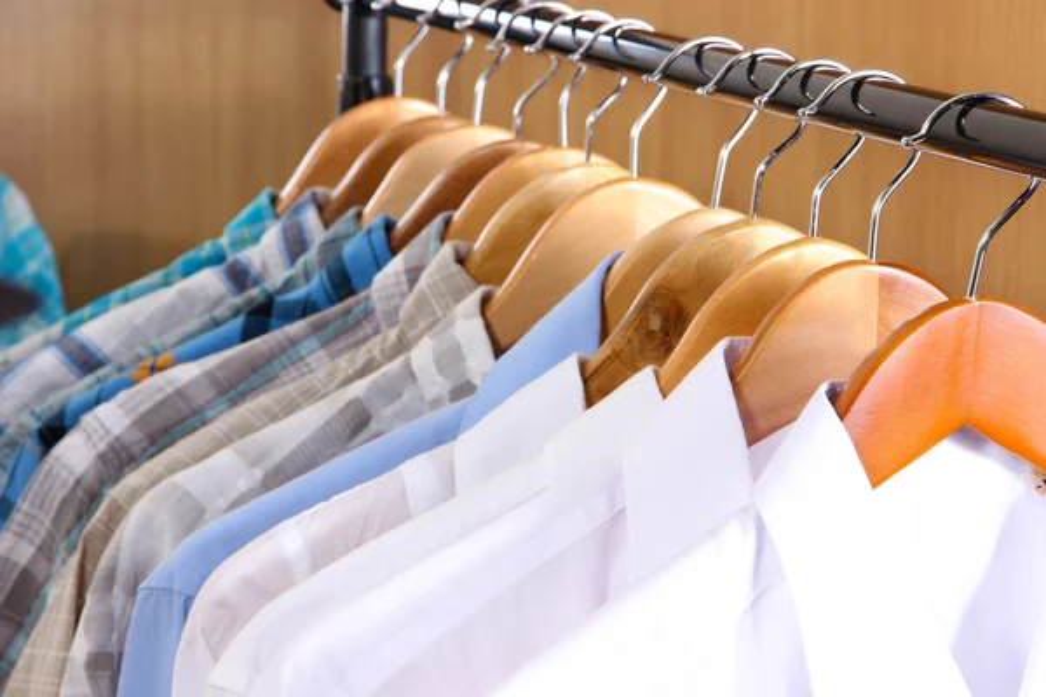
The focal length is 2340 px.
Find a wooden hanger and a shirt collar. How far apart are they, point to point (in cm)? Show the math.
Wooden hanger: pixel (677, 300), depth ≈ 110.4 cm
Shirt collar: pixel (687, 464), depth ≈ 97.9 cm
Offset in the image plane ≈ 7.1 cm
Depth offset = 110.4 − 97.9 = 12.5 cm
Total distance = √(offset in the image plane² + depth offset²) = √(7.1² + 12.5²) = 14.4 cm
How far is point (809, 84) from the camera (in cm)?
109.8
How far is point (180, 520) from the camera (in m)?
1.15
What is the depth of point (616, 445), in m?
1.01
